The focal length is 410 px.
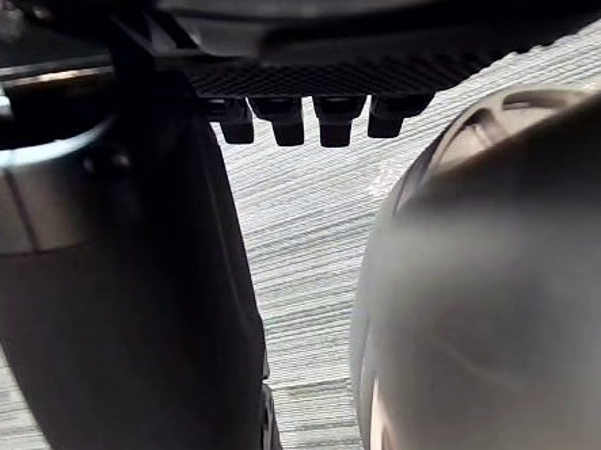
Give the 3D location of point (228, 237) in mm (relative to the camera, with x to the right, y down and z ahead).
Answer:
(-11, 2, 65)

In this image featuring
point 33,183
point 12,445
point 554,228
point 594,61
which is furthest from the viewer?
point 12,445

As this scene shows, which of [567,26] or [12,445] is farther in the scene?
[12,445]

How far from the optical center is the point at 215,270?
0.060 meters

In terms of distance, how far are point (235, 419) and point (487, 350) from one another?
1.73 inches

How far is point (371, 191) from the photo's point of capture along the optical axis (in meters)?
0.580

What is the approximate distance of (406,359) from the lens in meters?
0.086

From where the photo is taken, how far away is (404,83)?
0.070 meters

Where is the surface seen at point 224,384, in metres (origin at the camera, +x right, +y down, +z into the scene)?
(-0.012, 0.026, 0.067)

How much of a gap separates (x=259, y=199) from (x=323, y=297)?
18.6cm

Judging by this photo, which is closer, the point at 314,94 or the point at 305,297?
the point at 314,94

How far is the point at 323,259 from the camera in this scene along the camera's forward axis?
0.598 meters

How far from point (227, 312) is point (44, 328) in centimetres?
2.5

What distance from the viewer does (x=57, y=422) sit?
5.9 centimetres

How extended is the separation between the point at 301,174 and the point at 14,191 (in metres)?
0.592

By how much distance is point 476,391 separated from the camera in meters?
0.070

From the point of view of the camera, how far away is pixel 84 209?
0.141 feet

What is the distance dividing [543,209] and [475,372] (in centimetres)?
3.0

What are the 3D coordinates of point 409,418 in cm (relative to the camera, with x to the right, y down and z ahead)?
(2.2, 3.8, 8.4)

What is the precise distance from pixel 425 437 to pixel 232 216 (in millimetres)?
55

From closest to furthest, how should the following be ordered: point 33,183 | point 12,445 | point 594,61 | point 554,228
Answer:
point 33,183 < point 554,228 < point 594,61 < point 12,445

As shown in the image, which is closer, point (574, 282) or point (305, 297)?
point (574, 282)

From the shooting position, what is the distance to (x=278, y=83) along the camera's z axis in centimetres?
6.6
